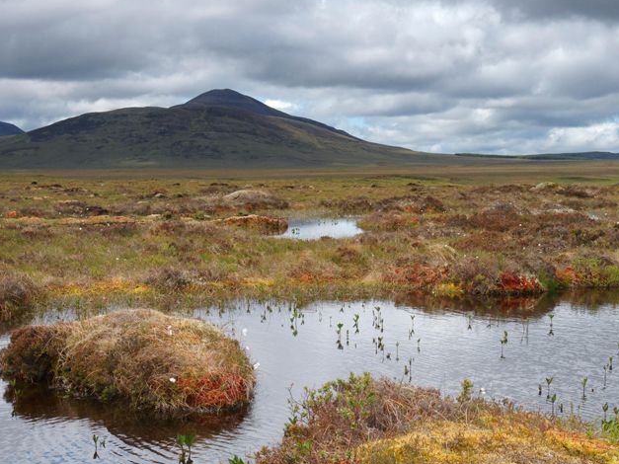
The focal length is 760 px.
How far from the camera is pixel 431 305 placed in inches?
1157

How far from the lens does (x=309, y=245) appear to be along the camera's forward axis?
4341cm

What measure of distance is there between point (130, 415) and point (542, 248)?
90.9ft

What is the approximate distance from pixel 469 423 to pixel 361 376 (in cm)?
574

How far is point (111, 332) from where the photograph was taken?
62.1 feet

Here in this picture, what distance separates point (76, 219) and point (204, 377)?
155 ft

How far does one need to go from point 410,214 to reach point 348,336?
40157mm

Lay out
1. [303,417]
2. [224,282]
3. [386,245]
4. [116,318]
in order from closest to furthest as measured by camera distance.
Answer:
[303,417] < [116,318] < [224,282] < [386,245]

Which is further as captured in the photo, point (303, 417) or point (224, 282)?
point (224, 282)

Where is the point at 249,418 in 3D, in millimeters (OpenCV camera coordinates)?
(-1291, 4016, 16363)

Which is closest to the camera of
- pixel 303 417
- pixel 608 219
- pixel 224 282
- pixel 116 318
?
pixel 303 417

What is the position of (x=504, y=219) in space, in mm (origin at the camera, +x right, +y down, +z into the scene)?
(13072, -811, 50543)

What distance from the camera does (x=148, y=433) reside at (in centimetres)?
1554

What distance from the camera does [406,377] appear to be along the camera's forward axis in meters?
19.1

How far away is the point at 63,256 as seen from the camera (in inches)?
1527

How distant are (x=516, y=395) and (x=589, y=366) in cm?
364

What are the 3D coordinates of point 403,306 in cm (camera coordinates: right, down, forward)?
(363, 289, 2925)

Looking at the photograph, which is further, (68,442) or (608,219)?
(608,219)

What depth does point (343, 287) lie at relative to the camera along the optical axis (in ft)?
107

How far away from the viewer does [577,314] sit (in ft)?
89.0

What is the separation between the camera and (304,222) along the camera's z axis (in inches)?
2558

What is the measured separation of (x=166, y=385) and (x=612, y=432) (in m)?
9.44

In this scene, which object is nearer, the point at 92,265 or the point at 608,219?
the point at 92,265
